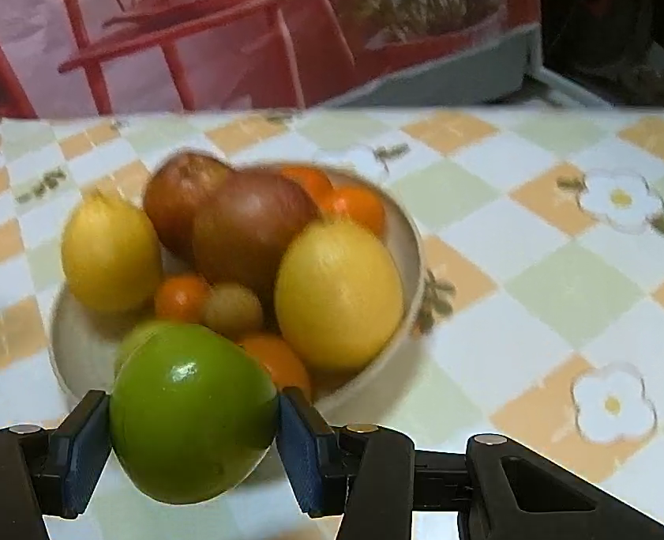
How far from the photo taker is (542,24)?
1.259m

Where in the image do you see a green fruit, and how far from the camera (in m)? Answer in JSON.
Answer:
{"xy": [191, 414], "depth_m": 0.120}

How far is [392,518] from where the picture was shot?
0.239 ft

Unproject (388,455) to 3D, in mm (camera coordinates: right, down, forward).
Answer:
(10, 29, 92)

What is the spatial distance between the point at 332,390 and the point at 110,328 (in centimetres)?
13.4

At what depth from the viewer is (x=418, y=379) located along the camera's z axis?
267 mm

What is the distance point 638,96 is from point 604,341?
47.61 inches

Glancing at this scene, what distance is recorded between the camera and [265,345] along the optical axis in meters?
0.247

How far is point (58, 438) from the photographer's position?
0.096 meters

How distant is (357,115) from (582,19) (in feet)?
3.319

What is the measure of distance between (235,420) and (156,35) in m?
0.852

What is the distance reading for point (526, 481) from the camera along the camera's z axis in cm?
8.5

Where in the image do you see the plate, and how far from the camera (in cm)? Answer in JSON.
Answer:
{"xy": [403, 336], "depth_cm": 25.2}

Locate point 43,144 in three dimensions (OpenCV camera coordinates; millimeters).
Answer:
(-279, -125, 519)

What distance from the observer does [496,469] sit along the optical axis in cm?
8.5

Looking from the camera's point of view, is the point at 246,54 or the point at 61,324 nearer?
the point at 61,324

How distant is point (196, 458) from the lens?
4.77 inches

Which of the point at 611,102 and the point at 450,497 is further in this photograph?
the point at 611,102

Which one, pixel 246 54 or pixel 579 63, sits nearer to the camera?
pixel 246 54
